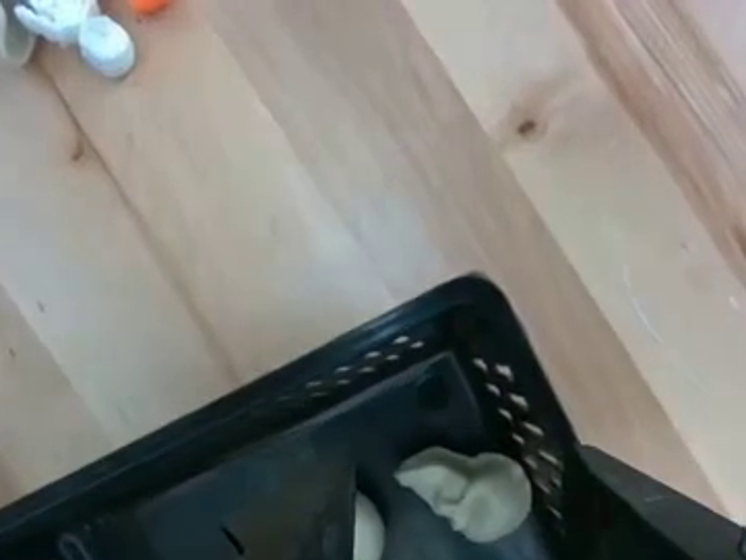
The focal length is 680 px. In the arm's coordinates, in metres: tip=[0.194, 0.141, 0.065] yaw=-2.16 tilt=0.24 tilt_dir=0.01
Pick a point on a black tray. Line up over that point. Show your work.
Black tray: pixel (232, 416)
Going straight down, the gripper lands at: (487, 403)
Error right in the picture ≈ -0.048 m
Error up in the picture ≈ 0.005 m
Picture right, in the arm's axes = (cos(yaw), sin(yaw)) = (cos(-2.16), sin(-2.16)) = (-0.556, -0.831)
Picture up, in the arm's axes = (-sin(yaw), cos(yaw)) = (0.831, -0.556)
Move = error right × picture right + error up × picture up = -0.048 × (-0.556, -0.831) + 0.005 × (0.831, -0.556) = (0.031, 0.037) m
Goal = tip + move = (0.194, 0.141) + (0.031, 0.037) = (0.225, 0.178) m
Distance to move = √(0.031² + 0.037²) = 0.048 m
Lined up already (within 0.02 m)? 0.048 ≥ 0.02, so no
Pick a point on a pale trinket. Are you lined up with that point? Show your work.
Pale trinket: pixel (468, 496)
Going straight down, the gripper lands at: (487, 403)
Error right in the picture ≈ -0.004 m
Error up in the picture ≈ -0.023 m
Picture right, in the arm's axes = (cos(yaw), sin(yaw)) = (cos(-2.16), sin(-2.16)) = (-0.556, -0.831)
Picture up, in the arm's axes = (-sin(yaw), cos(yaw)) = (0.831, -0.556)
Move = error right × picture right + error up × picture up = -0.004 × (-0.556, -0.831) + (-0.023) × (0.831, -0.556) = (-0.017, 0.016) m
Goal = tip + move = (0.194, 0.141) + (-0.017, 0.016) = (0.177, 0.157) m
Distance to move = √((-0.017)² + 0.016²) = 0.023 m
Lined up (within 0.02 m)? 0.023 ≥ 0.02, so no
